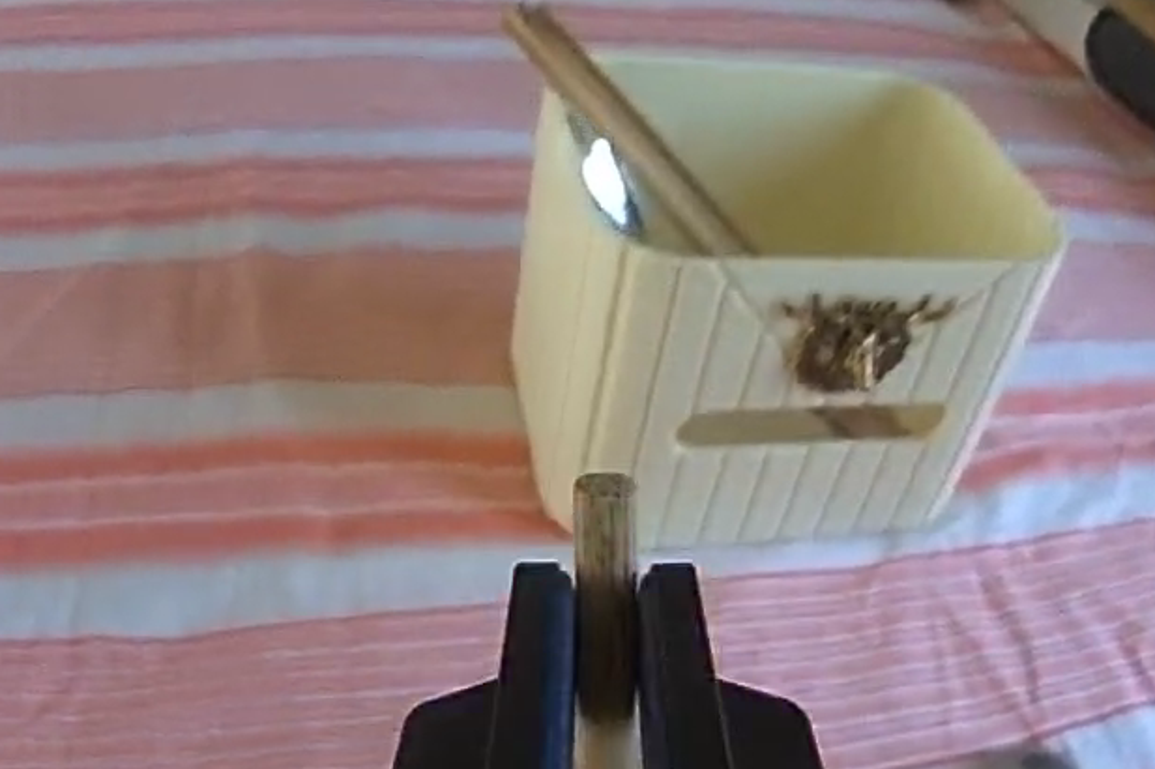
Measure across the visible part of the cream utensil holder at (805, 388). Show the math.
Actual size ~ 17.9 cm
Opposite edges: (772, 539), (801, 65)
Apparent size = sqrt((801 - 772)**2 + (539 - 65)**2) = 475 px
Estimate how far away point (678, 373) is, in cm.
34.4
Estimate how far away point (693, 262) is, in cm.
32.1
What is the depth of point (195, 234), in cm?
49.0
